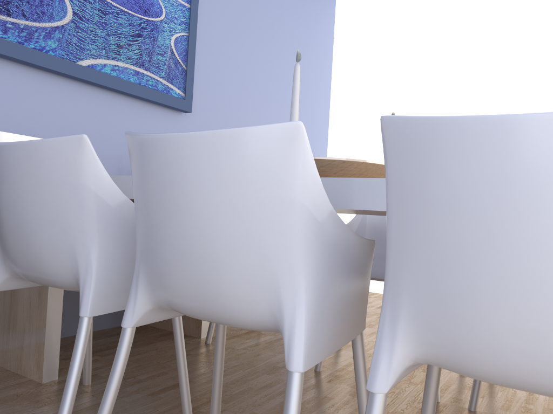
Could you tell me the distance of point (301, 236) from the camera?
0.84 meters

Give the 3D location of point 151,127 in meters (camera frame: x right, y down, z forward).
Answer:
(-0.69, -0.44, 2.63)

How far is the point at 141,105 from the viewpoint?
8.41ft

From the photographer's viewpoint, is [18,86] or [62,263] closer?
[62,263]

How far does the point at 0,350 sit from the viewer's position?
1.80 metres

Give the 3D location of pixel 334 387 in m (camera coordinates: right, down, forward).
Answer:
(0.22, 0.67, 1.78)

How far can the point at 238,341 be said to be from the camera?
2334 millimetres

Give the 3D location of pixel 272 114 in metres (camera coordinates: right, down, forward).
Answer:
(-0.03, -0.71, 3.65)

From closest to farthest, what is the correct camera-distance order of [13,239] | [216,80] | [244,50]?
[13,239], [216,80], [244,50]

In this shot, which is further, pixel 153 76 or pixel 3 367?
pixel 153 76

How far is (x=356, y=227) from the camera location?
85.9 inches

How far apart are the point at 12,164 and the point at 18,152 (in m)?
0.04

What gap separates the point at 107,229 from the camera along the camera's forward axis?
3.83 feet

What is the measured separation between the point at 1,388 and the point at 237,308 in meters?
1.17

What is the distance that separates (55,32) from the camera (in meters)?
2.06

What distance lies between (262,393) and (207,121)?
6.02 feet

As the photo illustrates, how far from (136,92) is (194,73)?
1.83 feet

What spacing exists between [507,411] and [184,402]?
1097 millimetres

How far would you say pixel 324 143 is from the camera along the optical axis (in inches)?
173

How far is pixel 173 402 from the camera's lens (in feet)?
5.10

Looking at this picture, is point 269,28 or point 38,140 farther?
point 269,28

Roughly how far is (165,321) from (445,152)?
83.3 inches

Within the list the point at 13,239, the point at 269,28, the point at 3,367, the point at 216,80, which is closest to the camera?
the point at 13,239
